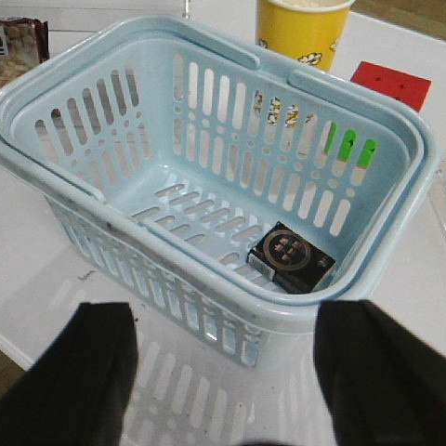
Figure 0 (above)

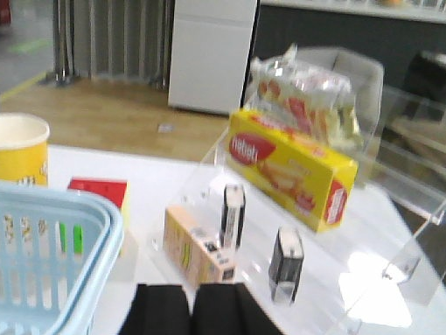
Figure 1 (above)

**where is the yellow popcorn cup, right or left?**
left

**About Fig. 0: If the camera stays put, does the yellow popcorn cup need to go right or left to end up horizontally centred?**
left

